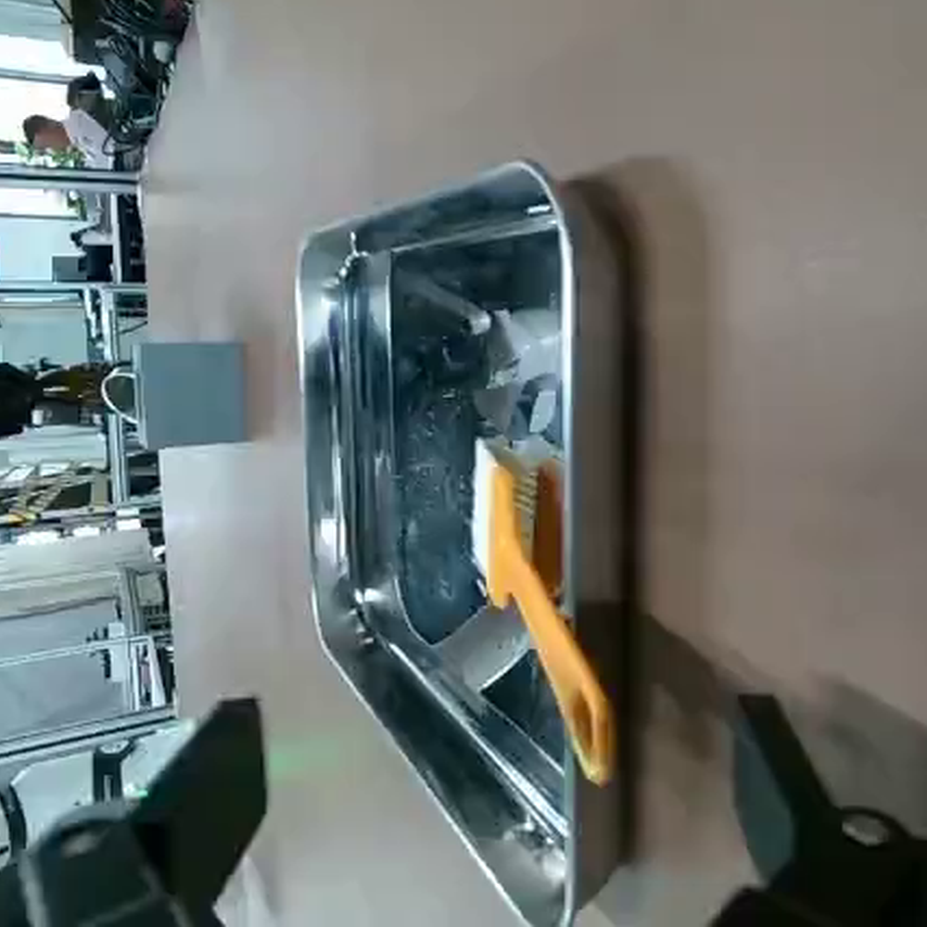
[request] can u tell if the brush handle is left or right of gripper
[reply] right
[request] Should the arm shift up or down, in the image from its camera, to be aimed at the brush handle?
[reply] down
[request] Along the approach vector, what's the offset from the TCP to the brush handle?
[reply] 1.8 cm
